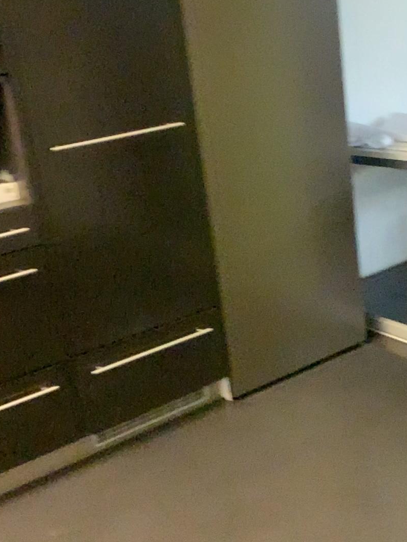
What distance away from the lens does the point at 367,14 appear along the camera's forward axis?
3.84 m

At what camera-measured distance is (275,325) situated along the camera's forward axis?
3.08 meters

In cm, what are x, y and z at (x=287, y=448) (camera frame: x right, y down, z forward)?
(27, 57, 265)

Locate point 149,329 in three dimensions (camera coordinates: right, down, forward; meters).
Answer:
(-0.18, 0.19, 2.78)

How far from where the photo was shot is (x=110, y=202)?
102 inches

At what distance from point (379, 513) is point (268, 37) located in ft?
5.25

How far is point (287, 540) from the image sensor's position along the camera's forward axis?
220cm

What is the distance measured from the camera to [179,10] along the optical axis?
2.59 metres

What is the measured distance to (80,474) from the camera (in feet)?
8.73

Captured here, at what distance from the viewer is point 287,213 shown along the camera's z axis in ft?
9.87

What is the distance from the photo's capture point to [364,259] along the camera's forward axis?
4.05m

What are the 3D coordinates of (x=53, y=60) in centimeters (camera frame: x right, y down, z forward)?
(-44, -62, 240)

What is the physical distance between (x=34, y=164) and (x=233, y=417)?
113 centimetres

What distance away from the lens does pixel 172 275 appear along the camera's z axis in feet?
9.15
